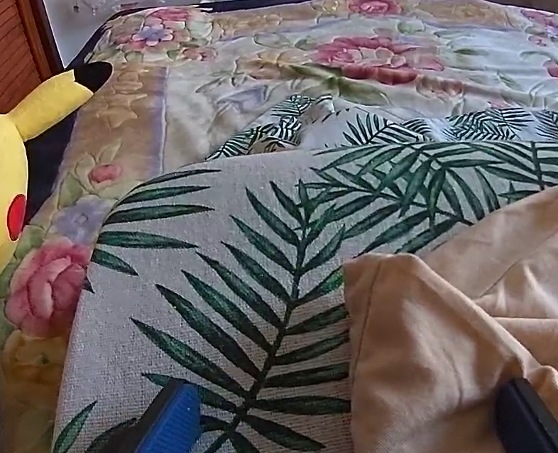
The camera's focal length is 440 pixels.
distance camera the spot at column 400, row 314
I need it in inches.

4.1 in

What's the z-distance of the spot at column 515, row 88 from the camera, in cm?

72.7 cm

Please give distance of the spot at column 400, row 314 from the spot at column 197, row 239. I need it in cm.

8.3 cm

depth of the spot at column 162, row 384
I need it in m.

0.122 m

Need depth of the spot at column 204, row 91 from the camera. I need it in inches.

30.3 in

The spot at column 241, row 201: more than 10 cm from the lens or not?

yes

